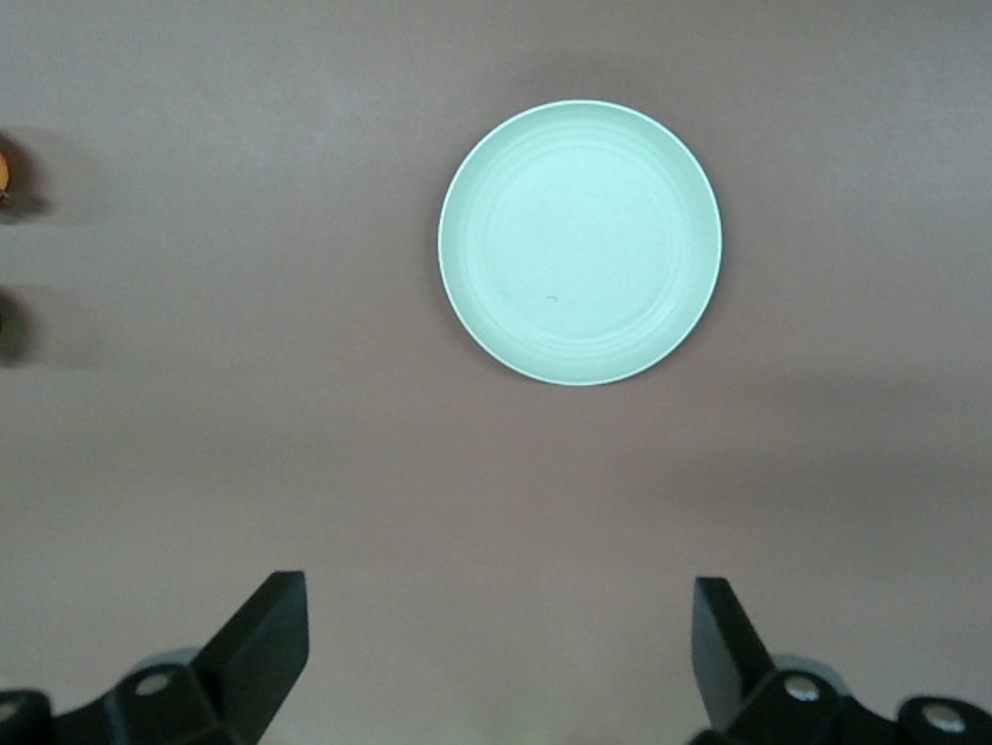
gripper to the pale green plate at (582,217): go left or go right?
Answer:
right
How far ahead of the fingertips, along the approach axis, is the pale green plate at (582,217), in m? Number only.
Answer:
0.397
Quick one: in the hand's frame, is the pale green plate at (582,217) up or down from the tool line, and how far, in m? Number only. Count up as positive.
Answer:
0.123
